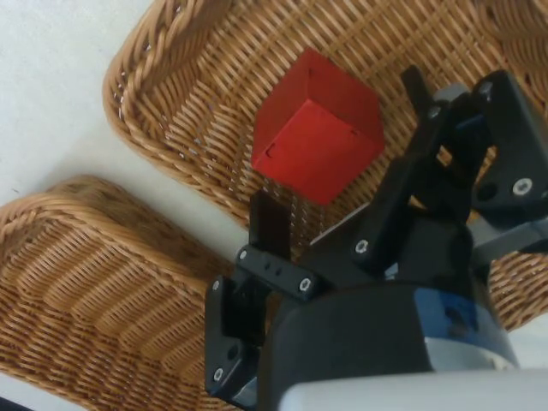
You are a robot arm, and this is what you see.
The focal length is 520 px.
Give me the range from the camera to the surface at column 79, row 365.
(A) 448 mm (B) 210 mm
(A) 448 mm
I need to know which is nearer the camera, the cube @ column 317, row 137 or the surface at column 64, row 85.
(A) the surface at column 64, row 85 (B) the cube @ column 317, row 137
(B) the cube @ column 317, row 137
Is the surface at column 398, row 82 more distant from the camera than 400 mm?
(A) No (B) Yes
(A) No
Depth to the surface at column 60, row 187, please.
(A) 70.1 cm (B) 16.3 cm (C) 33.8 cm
(C) 33.8 cm
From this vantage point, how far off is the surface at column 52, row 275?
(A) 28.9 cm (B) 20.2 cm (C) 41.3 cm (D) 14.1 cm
(C) 41.3 cm
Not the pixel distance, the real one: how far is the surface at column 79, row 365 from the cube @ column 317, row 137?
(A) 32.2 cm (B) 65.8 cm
(A) 32.2 cm
